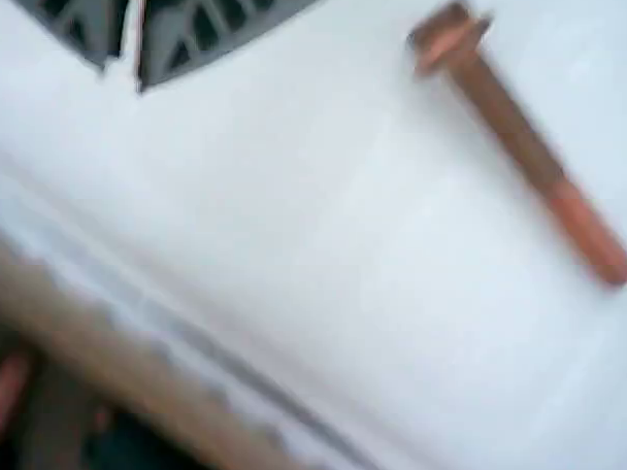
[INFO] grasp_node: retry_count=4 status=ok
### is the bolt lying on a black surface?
No, the surface under it is white.

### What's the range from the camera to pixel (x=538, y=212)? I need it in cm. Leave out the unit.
26.6

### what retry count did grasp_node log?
grasp_node logged a retry count of 4.

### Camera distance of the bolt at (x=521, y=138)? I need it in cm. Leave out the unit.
25.8

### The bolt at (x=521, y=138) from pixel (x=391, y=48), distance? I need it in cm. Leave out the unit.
8.8

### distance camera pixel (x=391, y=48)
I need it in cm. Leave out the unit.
26.7

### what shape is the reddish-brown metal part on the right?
It's a long straight rod with a wider flanged head at one end.

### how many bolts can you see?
Just one

